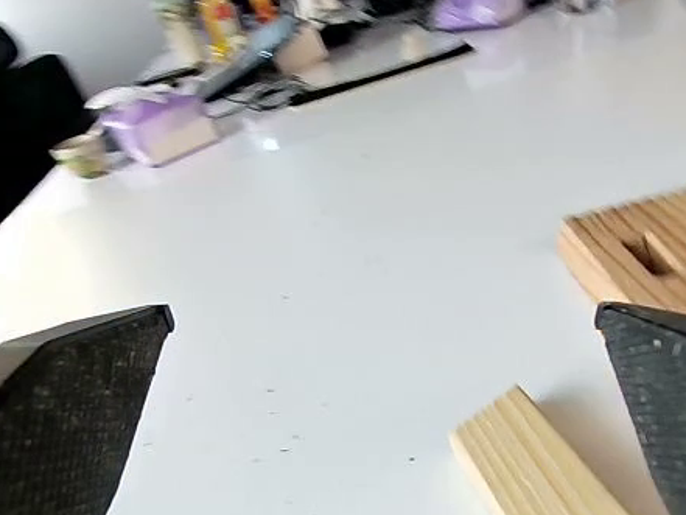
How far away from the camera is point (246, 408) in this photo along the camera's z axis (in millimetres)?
259

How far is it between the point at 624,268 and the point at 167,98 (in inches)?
24.37

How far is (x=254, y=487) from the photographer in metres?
0.21

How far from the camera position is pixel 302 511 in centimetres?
19.9

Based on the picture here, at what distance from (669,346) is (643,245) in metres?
0.20

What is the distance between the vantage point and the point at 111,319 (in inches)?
3.28

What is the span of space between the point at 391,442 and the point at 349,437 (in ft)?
0.07

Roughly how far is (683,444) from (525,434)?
0.12 metres

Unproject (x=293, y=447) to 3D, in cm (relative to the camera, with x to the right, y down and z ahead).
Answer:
(-2.4, 9.4, 22.8)

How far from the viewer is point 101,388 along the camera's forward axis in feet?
0.25

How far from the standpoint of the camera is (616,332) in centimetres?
8.6

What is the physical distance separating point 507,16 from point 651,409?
82.1 cm

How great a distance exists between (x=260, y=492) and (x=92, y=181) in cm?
67.4

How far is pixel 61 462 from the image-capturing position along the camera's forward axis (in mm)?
66

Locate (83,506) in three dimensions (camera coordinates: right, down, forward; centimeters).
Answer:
(-3.8, 3.7, 6.9)

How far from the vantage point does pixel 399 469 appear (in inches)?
7.99

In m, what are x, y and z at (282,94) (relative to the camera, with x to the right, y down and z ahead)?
(-0.100, -0.272, 0.812)

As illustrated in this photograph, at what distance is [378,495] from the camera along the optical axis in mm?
196
